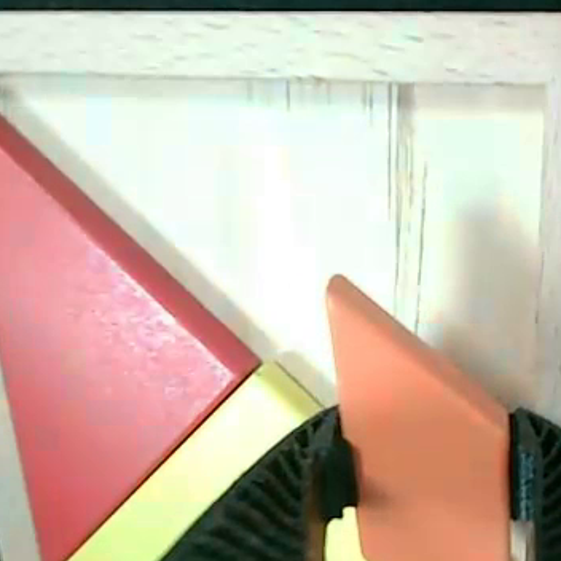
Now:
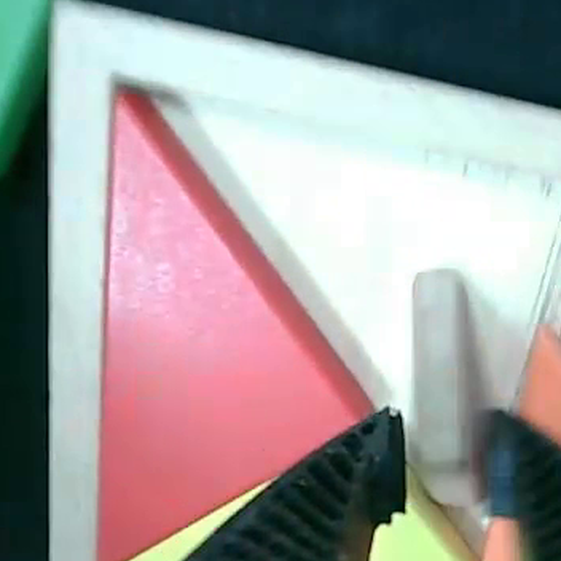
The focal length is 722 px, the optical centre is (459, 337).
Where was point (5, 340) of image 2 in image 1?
out of view
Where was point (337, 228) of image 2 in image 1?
[181, 178]
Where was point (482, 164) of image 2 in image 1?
[298, 85]
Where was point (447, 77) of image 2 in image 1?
[247, 7]
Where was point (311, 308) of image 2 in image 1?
[178, 263]
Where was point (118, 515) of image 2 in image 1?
[51, 505]
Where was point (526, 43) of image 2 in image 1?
out of view
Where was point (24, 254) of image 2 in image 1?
out of view
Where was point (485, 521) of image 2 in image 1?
hidden
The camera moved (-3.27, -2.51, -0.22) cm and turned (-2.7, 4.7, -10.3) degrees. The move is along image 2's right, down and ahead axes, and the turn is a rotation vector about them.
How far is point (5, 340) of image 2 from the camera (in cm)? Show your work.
Match in image 1: out of view, so can't triangulate
Estimated depth ~ 14.2 cm
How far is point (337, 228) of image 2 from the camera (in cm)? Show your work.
Match in image 1: (181, 178)
Lens distortion: small
Corrected for the turn = (181, 178) rotated by (2.7, -4.7, 10.3) degrees = (145, 81)
Shift in x = 145 - 337 = -192 px
Pixels from centre = 145 - 459 = -314 px
Depth = (focal length * move right - pixels from centre * move ahead) / shift = (722 * (-3.27) - (-314) * (-0.22)) / (-192) = (-2360.94 - 69.08) / (-192) = -2430.02 / (-192) = 12.7 cm
